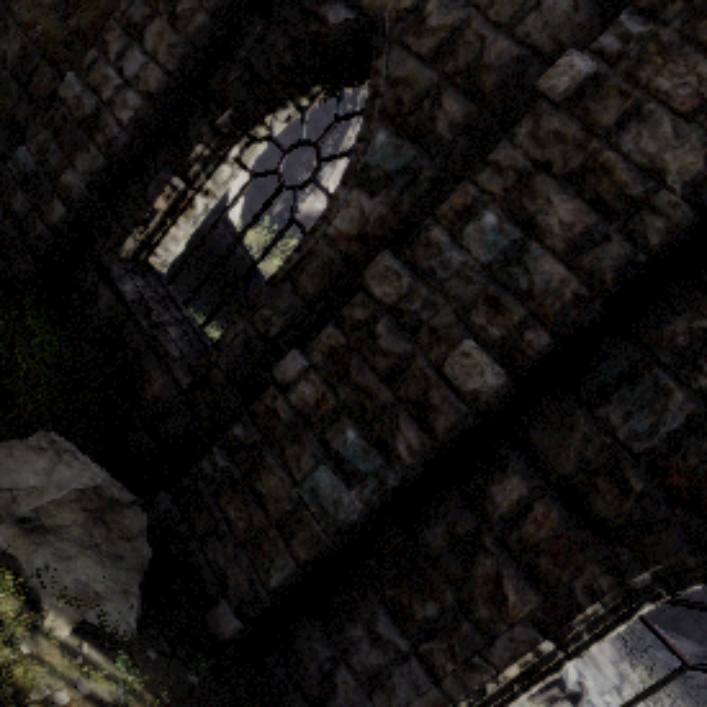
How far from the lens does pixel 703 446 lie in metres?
5.29

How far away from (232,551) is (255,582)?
1.07 ft

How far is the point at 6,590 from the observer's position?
15.9 ft

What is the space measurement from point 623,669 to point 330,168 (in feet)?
36.8

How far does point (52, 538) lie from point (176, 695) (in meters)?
1.44

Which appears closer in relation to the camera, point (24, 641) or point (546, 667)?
point (24, 641)

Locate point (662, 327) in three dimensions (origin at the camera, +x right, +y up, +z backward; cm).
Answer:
(178, 11, -557)

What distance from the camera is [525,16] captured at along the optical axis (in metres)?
6.57

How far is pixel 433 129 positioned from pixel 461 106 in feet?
0.80

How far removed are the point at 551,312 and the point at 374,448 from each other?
56.3 inches

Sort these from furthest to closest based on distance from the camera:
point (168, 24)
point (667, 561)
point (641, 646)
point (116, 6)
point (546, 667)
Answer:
point (641, 646)
point (116, 6)
point (168, 24)
point (546, 667)
point (667, 561)

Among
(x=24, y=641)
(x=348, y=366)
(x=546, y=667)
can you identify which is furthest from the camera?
(x=348, y=366)

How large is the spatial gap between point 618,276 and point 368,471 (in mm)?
1955

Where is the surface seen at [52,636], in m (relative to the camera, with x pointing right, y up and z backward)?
(-1.98, -1.88, -5.02)

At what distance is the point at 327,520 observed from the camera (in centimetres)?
588

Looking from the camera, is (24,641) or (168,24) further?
(168,24)

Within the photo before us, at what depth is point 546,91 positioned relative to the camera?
5.89 meters

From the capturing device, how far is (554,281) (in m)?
5.60

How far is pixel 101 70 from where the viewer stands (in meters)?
8.53

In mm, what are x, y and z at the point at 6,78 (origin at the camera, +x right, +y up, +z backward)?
(-4387, 3463, -10050)

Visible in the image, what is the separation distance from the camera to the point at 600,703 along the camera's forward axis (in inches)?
488

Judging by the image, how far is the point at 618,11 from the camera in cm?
623

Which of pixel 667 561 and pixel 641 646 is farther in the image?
pixel 641 646
